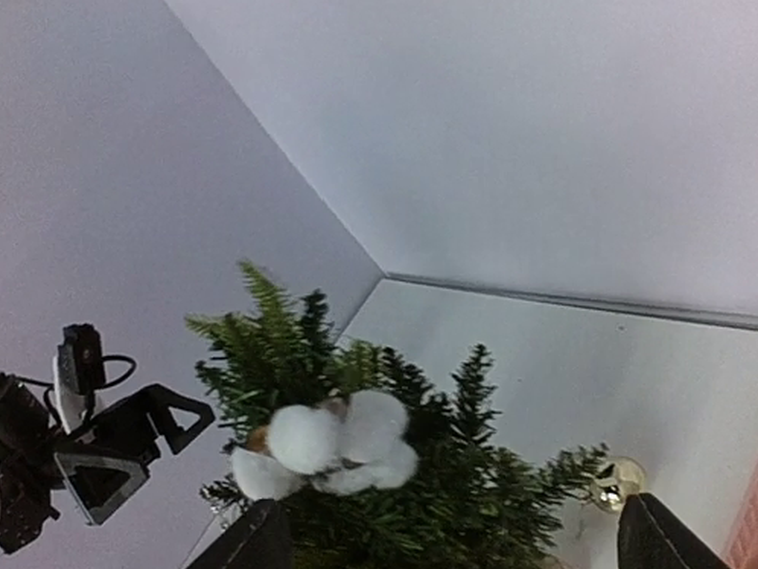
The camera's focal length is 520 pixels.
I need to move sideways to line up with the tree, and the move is 0.4 cm left.
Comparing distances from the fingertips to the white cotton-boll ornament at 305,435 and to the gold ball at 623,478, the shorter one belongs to the white cotton-boll ornament.
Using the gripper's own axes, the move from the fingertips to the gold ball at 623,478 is 15.7 cm right, 28.8 cm down and 24.5 cm forward.
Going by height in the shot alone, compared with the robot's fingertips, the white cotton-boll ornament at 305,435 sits higher.
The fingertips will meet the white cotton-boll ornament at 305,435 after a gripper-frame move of 5.4 cm left, 4.7 cm down and 7.1 cm forward.
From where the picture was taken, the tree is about 21.6 cm away.
